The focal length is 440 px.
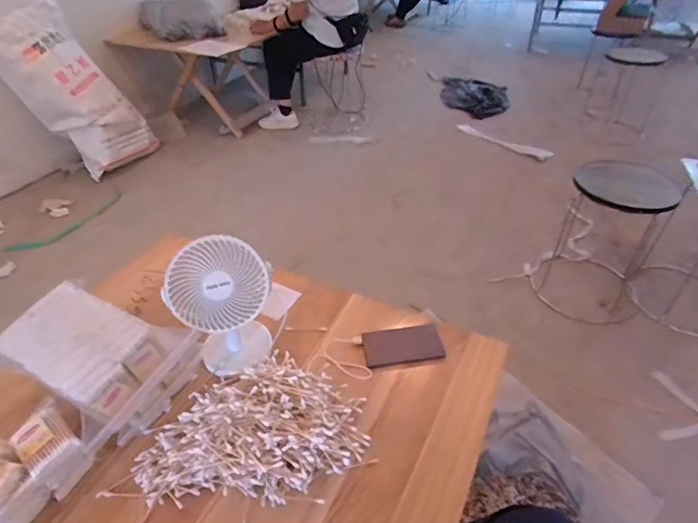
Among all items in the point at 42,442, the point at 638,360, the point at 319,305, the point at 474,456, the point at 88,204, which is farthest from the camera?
the point at 88,204

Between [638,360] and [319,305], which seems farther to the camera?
[638,360]

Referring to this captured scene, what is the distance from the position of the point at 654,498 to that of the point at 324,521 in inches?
35.89

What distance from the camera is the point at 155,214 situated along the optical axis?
2023 millimetres

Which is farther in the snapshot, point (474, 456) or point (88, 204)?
point (88, 204)

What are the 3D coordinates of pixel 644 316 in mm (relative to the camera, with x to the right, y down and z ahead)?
(975, 183, 1450)

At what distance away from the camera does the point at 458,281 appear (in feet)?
5.125

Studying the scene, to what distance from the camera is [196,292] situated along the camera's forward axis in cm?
63.6

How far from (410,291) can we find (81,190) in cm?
169.2

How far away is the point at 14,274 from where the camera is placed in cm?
171.6

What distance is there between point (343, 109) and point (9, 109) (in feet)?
5.655

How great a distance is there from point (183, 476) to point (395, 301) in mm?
1078

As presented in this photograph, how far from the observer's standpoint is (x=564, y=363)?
51.91 inches

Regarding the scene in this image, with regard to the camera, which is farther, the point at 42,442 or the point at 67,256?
the point at 67,256

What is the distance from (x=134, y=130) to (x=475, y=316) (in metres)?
1.984

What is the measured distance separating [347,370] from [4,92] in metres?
2.220

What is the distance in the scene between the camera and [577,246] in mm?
1739

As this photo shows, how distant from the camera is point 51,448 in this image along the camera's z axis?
1.763 ft

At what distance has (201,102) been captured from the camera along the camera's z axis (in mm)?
2668

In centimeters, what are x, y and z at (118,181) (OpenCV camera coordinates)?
(-113.7, -39.6, 221.6)

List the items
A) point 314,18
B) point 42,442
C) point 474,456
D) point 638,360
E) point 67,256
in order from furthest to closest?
point 314,18 > point 67,256 > point 638,360 > point 474,456 > point 42,442

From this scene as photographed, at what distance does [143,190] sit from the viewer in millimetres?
2125

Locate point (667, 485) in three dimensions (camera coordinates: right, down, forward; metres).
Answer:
(0.807, 0.566, 1.115)
